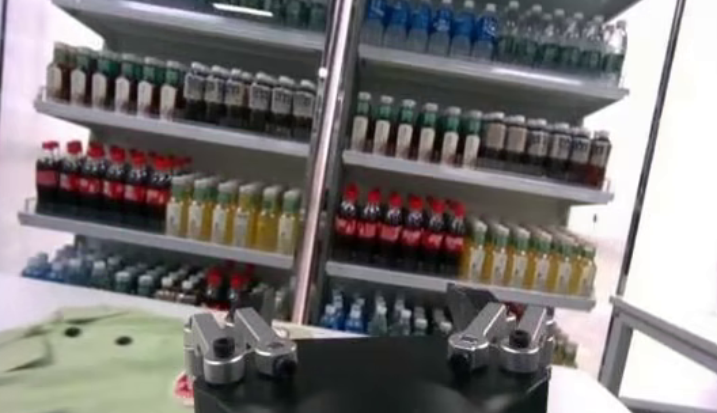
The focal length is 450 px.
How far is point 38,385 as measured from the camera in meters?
0.37

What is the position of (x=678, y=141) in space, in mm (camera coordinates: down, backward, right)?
(-291, -1985, 1441)

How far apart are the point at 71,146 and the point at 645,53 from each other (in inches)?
76.61

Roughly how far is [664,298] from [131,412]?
236.5cm

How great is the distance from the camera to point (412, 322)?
1.47m

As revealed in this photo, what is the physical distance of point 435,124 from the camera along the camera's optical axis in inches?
57.70

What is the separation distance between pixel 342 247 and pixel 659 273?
1.58 metres

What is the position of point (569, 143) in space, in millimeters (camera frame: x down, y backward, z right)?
(-203, -1442, 683)

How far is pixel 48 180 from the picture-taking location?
1.46m

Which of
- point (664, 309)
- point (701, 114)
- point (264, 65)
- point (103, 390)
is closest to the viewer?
point (103, 390)

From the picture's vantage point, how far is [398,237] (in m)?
1.44

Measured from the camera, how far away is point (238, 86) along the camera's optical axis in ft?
4.81

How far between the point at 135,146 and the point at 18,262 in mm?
1061

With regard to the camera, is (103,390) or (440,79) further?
(440,79)

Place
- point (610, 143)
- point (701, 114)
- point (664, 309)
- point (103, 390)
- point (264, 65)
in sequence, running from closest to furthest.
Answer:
1. point (103, 390)
2. point (664, 309)
3. point (610, 143)
4. point (264, 65)
5. point (701, 114)

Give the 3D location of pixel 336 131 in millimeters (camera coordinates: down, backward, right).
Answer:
(-223, -1359, -66)

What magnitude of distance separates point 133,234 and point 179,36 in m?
0.70

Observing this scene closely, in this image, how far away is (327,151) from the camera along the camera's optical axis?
4.394ft

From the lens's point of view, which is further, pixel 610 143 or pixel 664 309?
pixel 610 143

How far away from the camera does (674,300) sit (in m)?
2.05

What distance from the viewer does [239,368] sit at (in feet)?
0.55

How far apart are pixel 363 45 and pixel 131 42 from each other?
37.08 inches
